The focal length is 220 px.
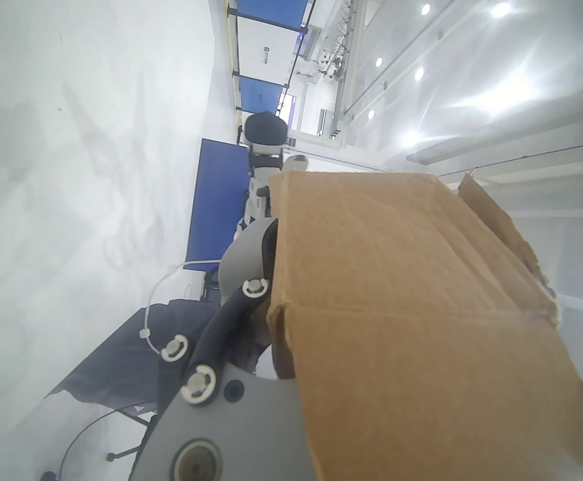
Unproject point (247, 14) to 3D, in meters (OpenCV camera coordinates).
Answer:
(-0.511, -3.254, 2.939)

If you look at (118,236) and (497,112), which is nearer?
(118,236)

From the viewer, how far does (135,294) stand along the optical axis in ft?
1.059

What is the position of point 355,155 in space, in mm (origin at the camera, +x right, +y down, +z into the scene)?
(2345, -2751, 6997)

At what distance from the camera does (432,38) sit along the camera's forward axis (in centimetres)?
395.0

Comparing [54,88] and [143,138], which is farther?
[143,138]

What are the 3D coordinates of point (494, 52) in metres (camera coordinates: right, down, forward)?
(3.853, -3.434, 3.453)

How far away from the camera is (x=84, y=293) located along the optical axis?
0.207m

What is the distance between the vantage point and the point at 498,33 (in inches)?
126.06

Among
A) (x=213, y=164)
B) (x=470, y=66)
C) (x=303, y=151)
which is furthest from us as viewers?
(x=303, y=151)

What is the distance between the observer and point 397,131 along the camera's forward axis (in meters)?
6.131

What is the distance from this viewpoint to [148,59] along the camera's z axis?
0.819 feet

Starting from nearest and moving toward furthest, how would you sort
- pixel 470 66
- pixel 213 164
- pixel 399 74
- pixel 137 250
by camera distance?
pixel 137 250 → pixel 213 164 → pixel 470 66 → pixel 399 74

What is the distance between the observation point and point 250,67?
13.094ft

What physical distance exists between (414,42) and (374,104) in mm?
1943

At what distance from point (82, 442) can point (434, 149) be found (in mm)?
7965

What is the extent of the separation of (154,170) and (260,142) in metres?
0.174

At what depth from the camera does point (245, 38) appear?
335.1 cm

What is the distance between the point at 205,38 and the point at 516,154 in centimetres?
669.0

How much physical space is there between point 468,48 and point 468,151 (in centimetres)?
248.5

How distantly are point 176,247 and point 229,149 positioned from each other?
336mm

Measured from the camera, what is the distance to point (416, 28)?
422.5 cm

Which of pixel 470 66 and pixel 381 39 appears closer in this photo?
pixel 470 66
